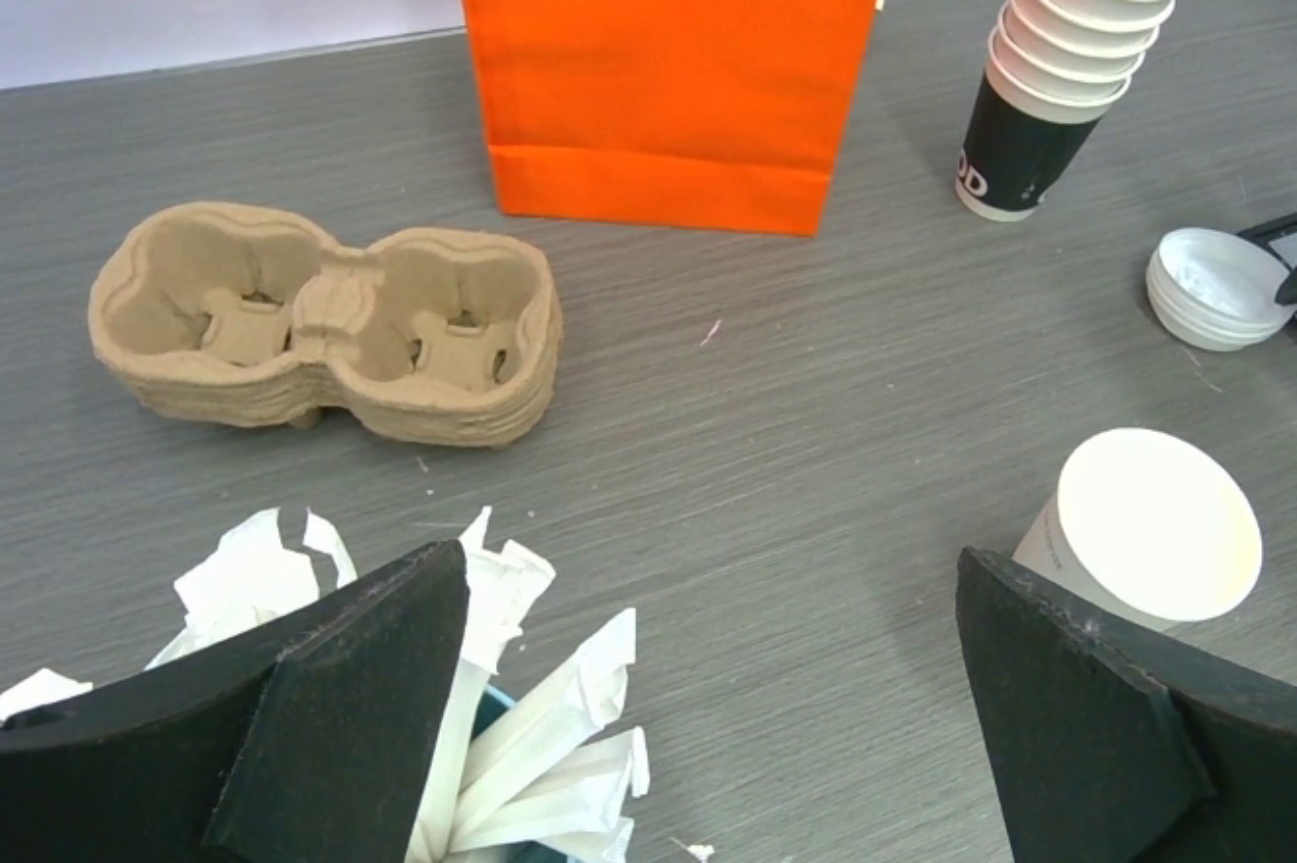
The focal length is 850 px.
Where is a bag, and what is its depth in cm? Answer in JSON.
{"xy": [664, 93], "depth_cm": 47.5}
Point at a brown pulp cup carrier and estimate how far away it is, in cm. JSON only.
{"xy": [263, 324], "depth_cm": 44.6}
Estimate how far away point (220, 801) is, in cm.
7.7
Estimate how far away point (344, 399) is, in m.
0.407
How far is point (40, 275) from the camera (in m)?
0.498
